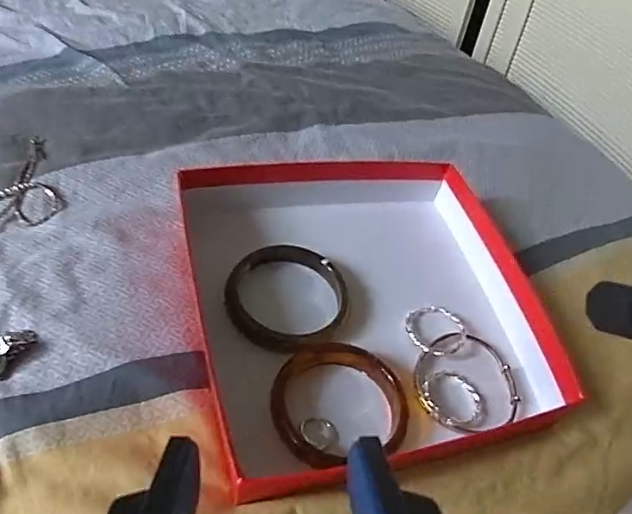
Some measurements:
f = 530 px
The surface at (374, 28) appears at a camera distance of 28 in.
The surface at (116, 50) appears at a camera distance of 21 in.
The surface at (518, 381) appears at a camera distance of 12 in.
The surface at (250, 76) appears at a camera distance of 21 in.
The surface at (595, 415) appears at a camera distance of 12 in.
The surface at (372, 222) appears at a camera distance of 15 in.
